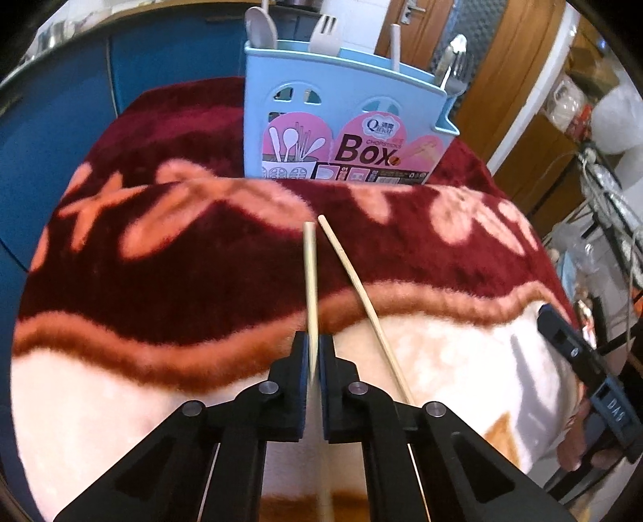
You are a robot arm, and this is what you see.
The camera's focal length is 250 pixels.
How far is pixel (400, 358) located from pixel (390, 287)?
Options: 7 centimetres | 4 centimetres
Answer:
4 centimetres
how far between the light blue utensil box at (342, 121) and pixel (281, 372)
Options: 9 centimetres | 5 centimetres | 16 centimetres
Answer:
16 centimetres
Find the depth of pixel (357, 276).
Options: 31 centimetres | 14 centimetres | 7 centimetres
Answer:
14 centimetres
